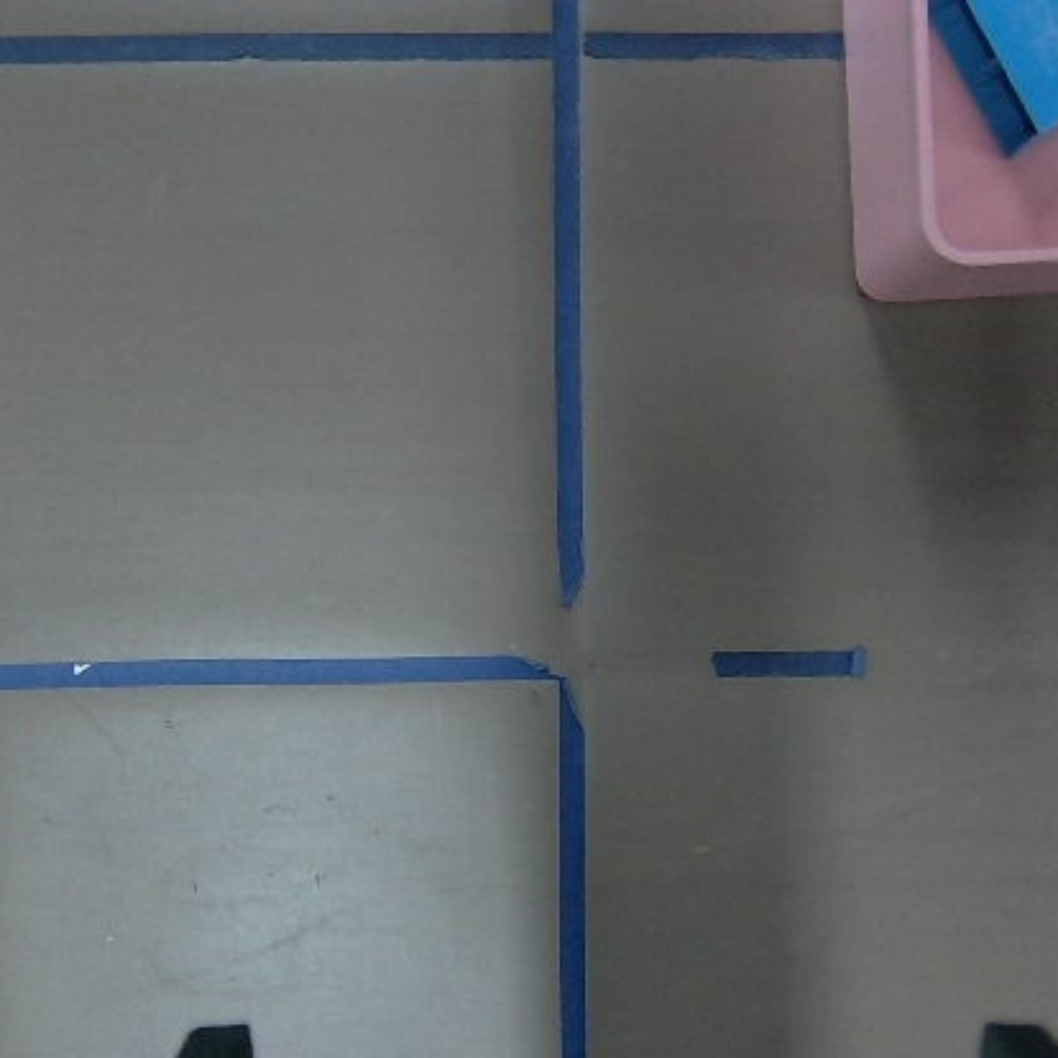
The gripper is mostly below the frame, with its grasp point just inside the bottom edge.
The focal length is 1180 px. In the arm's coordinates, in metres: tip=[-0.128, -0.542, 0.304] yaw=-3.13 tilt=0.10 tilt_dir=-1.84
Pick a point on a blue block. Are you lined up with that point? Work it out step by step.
Blue block: at (1054, 54)
Where the gripper would land: (551, 746)
Offset right in the picture ≈ 0.185 m
Offset up in the picture ≈ 0.249 m
Picture right, in the arm's axes = (cos(yaw), sin(yaw)) = (cos(-3.13), sin(-3.13)) = (-1.000, -0.012)
Picture up, in the arm's axes = (-sin(yaw), cos(yaw)) = (0.012, -1.000)
Move = offset right · picture right + offset up · picture up = 0.185 · (-1.000, -0.012) + 0.249 · (0.012, -1.000) = (-0.182, -0.251) m
New position = tip + move = (-0.128, -0.542) + (-0.182, -0.251) = (-0.310, -0.793) m
Length of the move = √((-0.182)² + (-0.251)²) = 0.310 m
Lined up (within 0.02 m)? 0.310 ≥ 0.02, so no
